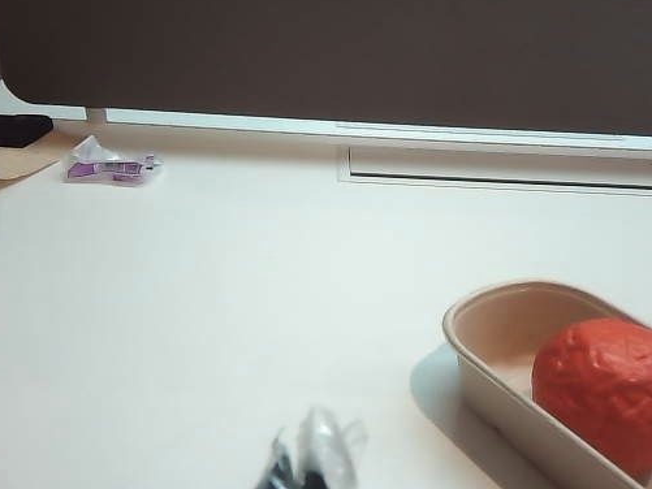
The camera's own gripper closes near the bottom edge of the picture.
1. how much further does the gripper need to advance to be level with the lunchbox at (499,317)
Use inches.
Approximately 9.1 in.
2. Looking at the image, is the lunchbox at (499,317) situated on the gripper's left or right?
Right, no doubt.
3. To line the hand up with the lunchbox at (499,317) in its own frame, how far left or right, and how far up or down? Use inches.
Shift 3.8 in to the right and 5.4 in down.
